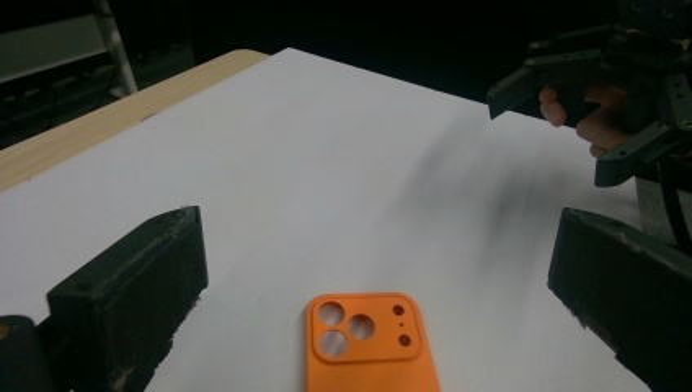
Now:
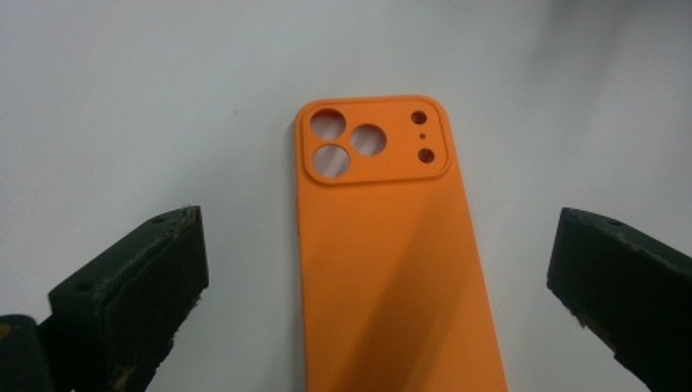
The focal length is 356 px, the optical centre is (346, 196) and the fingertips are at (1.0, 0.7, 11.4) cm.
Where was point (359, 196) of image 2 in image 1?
[355, 373]
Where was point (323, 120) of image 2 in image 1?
[327, 309]
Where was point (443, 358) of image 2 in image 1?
out of view
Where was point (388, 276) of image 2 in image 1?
out of view
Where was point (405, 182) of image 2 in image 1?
[390, 361]
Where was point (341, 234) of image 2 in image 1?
out of view
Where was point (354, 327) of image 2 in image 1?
out of view
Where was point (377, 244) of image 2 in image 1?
out of view
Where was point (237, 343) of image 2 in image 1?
out of view
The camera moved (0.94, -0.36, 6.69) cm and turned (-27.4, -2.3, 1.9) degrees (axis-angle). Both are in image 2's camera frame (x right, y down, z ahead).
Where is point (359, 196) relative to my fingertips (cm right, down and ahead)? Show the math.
In image 1: (355, 373)
Lens distortion: small
Without the rotation = (355, 373) rotated by (27.4, 2.3, -1.9) degrees = (370, 190)
Parallax in x = 370 - 359 = 11 px
Pixels from centre = 370 - 346 = 24 px
Depth = (focal length * move right - pixels from centre * move ahead) / parallax = (356 * 0.94 - 24 * 6.69) / 11 = (334.64 - 160.56) / 11 = 174.08 / 11 = 15.8 cm
Right of the camera = (x - centre x) * depth / focal length = (359 - 346) * 15.8 / 356 = 0.6 cm
Down from the camera = (y - centre y) * depth / focal length = (196 - 196) * 15.8 / 356 = 0.0 cm
Offset = (right, down, depth) - fingertips = (0.6, 0.0, 15.8) - (1.0, 0.7, 11.4) = (-0.4, -0.7, 4.4) cm
Would the fingertips close on that exact spot? no
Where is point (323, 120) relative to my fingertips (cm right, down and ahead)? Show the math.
In image 1: (327, 309)
Lens distortion: small
Without the rotation = (327, 309) rotated by (27.4, 2.3, -1.9) degrees = (343, 135)
Parallax in x = 343 - 323 = 20 px
Pixels from centre = 343 - 346 = -3 px
Depth = (focal length * move right - pixels from centre * move ahead) / parallax = (356 * 0.94 - (-3) * 6.69) / 20 = (334.64 - (-20.07)) / 20 = 354.71 / 20 = 17.7 cm
Right of the camera = (x - centre x) * depth / focal length = (323 - 346) * 17.7 / 356 = -1.1 cm
Down from the camera = (y - centre y) * depth / focal length = (120 - 196) * 17.7 / 356 = -3.8 cm
Offset = (right, down, depth) - fingertips = (-1.1, -3.8, 17.7) - (1.0, 0.7, 11.4) = (-2.1, -4.5, 6.3) cm
Would the fingertips close on that exact spot? no
